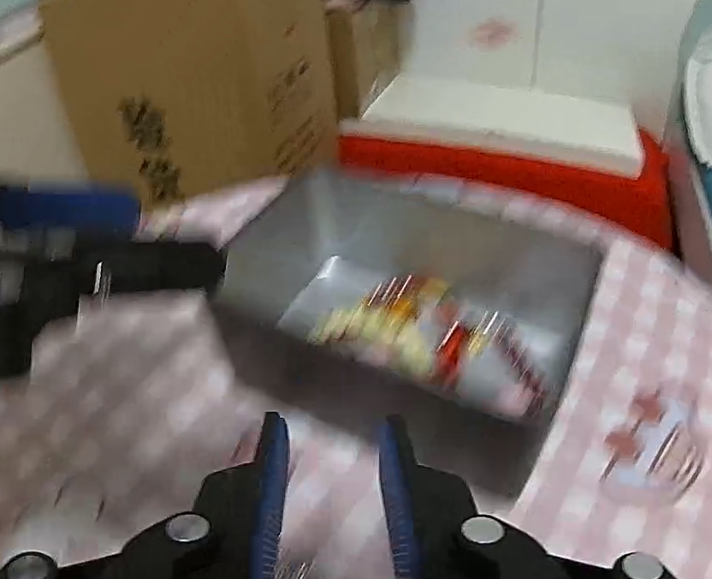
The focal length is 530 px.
Camera-to-point at (346, 83) range?

The depth is 1.084 m.

Not the pixel distance, the real one: how far is the point at (639, 514) from the point at (671, 65)?

Close to 1.273 m.

For the log: distance between the point at (11, 375) and the point at (262, 242)?

Best guess: 0.159 m.

What's the distance to the point at (671, 65) from the camera position?

That's 1.054 m.

Range to the point at (262, 242)?

Close to 0.228 m.

What's the depth of the point at (11, 375) in this frame?

0.074 m.

Estimate depth: the point at (639, 514).

That's 0.178 m.

Estimate how far from the lens the point at (370, 56) is.

About 1.120 m from the camera.

